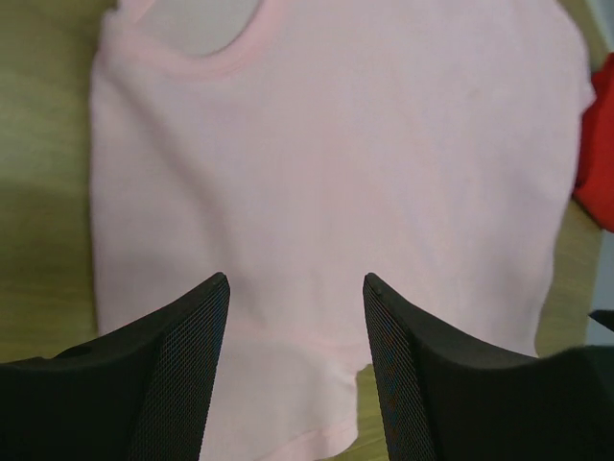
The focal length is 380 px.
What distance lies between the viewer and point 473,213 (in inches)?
14.94

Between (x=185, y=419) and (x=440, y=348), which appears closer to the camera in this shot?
(x=440, y=348)

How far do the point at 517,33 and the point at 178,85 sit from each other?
0.394 m

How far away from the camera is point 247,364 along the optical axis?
0.226 metres

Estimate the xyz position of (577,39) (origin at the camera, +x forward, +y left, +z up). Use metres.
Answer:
(0.517, -0.372, 0.272)

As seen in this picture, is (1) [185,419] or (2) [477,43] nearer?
(1) [185,419]

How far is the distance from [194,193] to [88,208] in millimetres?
49

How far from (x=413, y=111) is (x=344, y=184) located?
97mm

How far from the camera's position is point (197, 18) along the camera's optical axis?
189 mm

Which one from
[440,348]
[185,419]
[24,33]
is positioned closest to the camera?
[440,348]

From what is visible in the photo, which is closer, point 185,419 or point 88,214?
point 185,419

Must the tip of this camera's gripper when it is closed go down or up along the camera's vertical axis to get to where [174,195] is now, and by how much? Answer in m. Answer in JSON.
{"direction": "up", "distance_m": 0.039}

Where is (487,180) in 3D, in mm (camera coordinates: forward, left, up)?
(392, -187, 58)

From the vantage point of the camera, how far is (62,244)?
0.528 feet

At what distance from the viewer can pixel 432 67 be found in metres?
0.315

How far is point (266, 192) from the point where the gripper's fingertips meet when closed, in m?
0.089

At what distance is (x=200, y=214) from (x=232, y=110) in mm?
60

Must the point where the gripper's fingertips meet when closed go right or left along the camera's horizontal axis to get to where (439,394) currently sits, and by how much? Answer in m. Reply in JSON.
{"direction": "right", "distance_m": 0.028}

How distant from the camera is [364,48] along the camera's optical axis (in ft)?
0.865

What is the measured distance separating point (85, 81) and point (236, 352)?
15.8 centimetres

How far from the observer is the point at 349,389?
28.6cm

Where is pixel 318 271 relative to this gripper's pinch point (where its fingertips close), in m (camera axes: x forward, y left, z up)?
(0.106, -0.012, -0.006)

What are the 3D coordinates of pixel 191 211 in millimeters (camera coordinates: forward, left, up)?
(195, 61, 12)

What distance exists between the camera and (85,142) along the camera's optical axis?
6.42 inches

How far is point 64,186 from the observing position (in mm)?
160

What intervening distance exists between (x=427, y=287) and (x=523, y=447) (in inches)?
12.08

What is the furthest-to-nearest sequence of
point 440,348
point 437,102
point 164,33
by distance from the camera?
point 437,102, point 164,33, point 440,348
